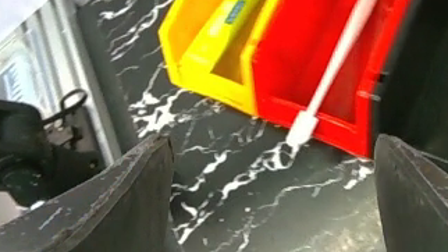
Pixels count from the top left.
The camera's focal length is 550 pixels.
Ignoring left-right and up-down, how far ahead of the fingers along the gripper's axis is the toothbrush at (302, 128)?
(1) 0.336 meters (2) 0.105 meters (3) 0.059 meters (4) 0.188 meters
(4) 0.188 meters
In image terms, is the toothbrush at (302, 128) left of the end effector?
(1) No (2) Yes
(1) No
